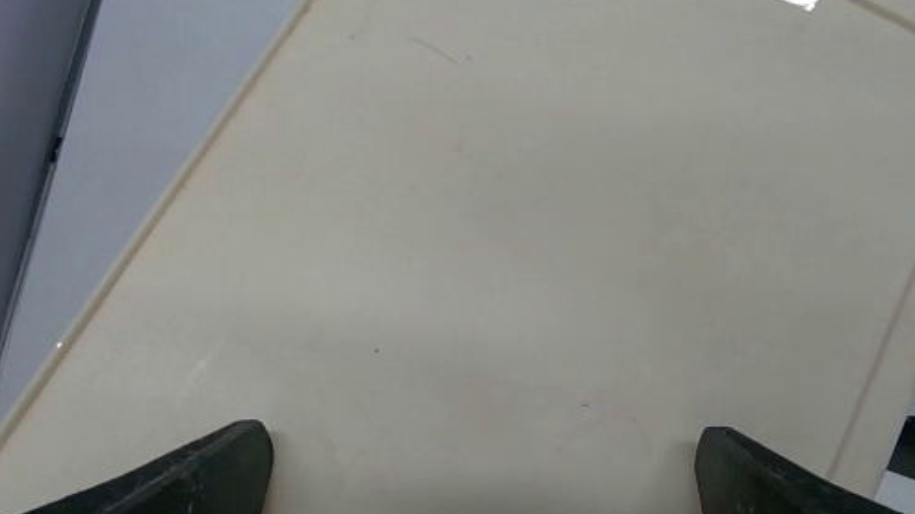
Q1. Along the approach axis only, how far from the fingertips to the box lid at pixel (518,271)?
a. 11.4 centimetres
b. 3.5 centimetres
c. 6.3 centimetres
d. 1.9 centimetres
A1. b

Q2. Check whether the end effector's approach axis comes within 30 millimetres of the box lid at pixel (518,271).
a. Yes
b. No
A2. a

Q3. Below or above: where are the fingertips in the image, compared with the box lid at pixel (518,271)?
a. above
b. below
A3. b

